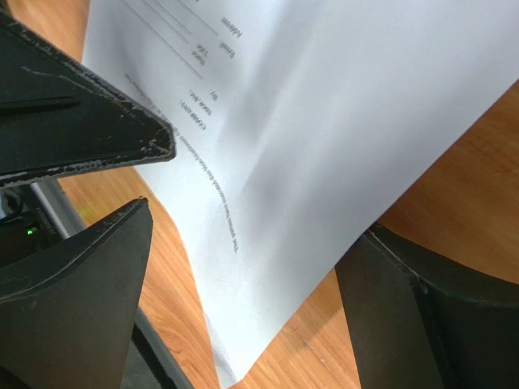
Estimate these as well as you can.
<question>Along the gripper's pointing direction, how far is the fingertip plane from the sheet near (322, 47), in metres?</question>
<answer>Roughly 0.038 metres</answer>
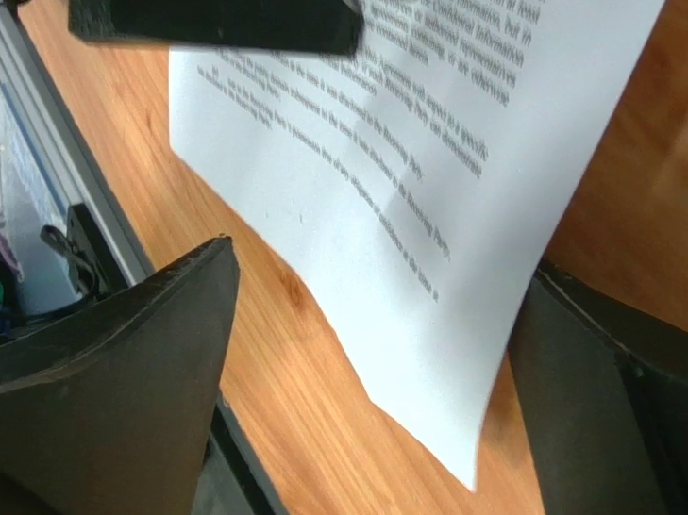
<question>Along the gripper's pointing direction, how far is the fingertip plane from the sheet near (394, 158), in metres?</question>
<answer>Roughly 0.033 metres</answer>
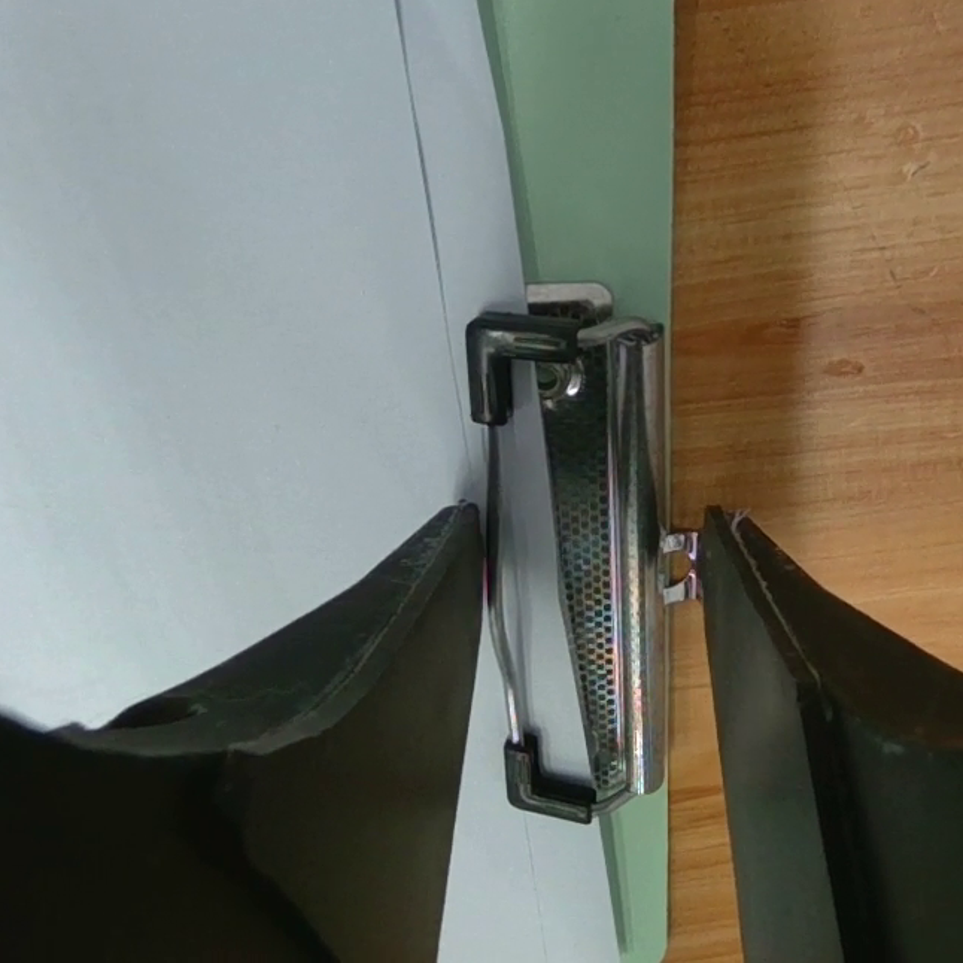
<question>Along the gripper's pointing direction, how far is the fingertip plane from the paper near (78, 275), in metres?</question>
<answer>Roughly 0.020 metres</answer>
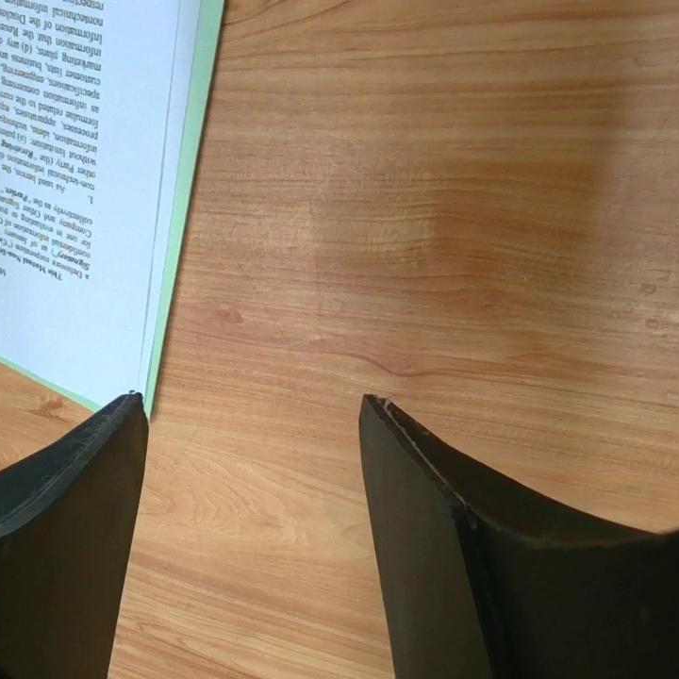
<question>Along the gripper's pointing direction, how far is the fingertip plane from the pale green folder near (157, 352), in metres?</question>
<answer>Roughly 0.061 metres</answer>
